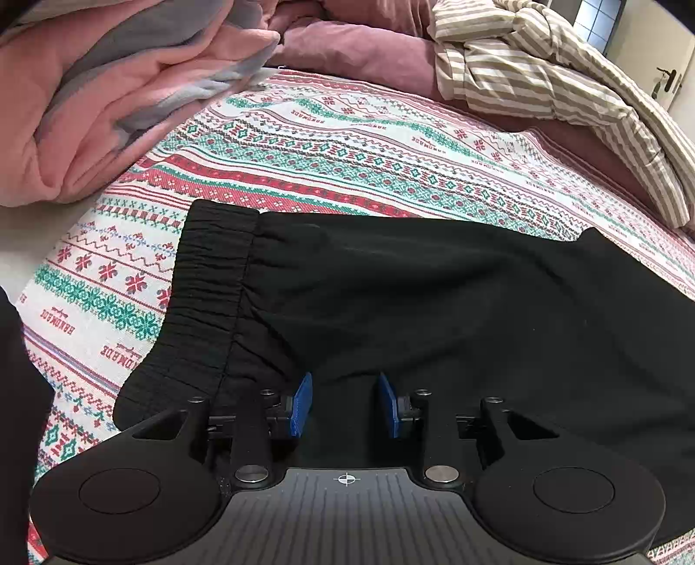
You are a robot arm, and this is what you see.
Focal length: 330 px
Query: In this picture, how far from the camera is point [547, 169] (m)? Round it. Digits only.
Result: 0.37
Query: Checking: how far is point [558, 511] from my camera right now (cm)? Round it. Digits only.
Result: 4
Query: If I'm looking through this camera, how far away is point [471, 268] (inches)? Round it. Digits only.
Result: 7
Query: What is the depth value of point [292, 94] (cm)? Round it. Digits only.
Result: 37
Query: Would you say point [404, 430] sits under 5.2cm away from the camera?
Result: No.
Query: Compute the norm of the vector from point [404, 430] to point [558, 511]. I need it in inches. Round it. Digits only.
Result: 2
